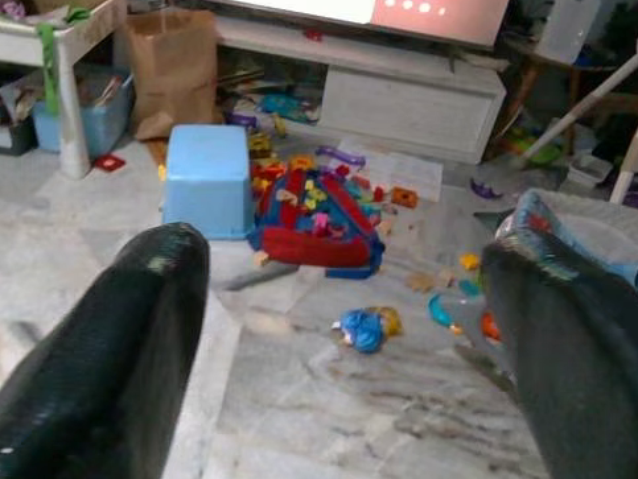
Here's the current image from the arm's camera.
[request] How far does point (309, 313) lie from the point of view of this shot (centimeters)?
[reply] The depth is 117.9cm.
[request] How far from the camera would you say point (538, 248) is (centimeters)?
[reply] That's 8.7cm.
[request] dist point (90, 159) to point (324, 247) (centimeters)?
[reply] Approximately 73.3cm.
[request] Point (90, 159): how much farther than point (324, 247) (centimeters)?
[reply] 20.8cm behind.
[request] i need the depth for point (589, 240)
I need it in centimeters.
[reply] 112.3cm from the camera.
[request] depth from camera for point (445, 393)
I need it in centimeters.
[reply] I'd estimate 107.1cm.
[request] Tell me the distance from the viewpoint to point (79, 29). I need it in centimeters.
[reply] I'd estimate 125.0cm.
